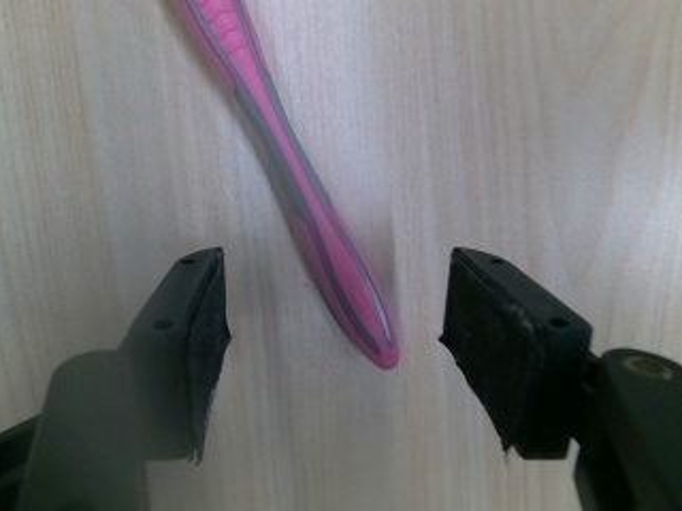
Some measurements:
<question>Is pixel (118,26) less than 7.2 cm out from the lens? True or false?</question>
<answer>false</answer>
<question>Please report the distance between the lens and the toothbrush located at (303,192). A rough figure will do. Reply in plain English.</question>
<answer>It's about 11 cm away.</answer>
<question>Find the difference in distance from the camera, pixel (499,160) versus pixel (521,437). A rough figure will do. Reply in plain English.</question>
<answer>About 6 cm further away.</answer>
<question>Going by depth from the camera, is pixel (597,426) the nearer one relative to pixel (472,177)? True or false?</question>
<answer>true</answer>
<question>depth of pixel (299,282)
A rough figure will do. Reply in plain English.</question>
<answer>That's 12 cm.</answer>
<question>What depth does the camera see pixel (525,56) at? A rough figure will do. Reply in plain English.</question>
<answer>Close to 13 cm.</answer>
